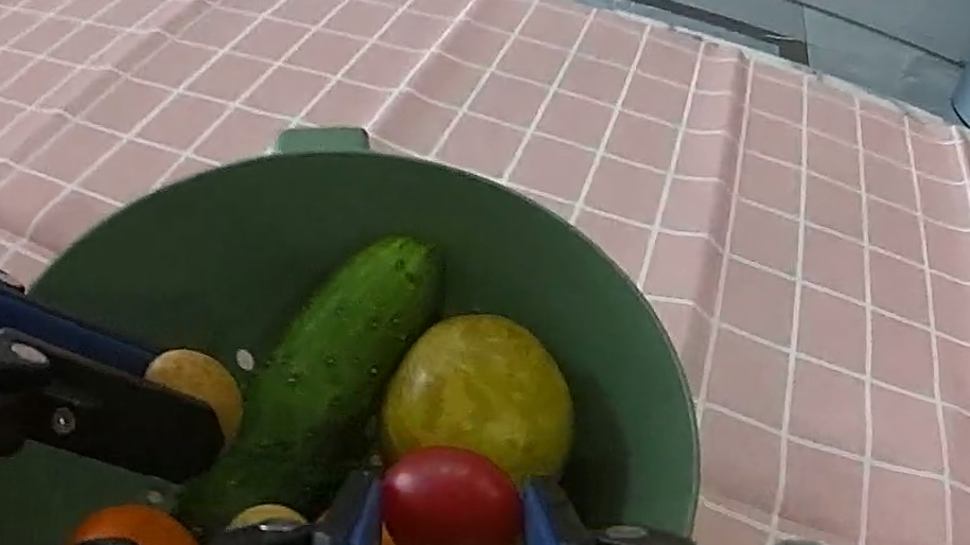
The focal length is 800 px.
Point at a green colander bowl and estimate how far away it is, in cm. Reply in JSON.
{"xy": [129, 270], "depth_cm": 24.4}
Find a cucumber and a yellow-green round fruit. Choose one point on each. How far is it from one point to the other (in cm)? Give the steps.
Cucumber: at (330, 364), depth ≈ 23.7 cm
Yellow-green round fruit: at (478, 391), depth ≈ 22.8 cm
Gap in the image plane ≈ 4.5 cm
Depth gap = 23.7 - 22.8 = 0.9 cm
Total distance = sqrt(gap in the image plane^2 + depth gap^2) = sqrt(4.5^2 + 0.9^2) = 4.6 cm
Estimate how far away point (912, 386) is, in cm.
32.0
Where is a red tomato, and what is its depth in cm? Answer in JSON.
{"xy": [453, 508], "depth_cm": 14.2}
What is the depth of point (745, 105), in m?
0.456
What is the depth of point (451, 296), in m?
0.273
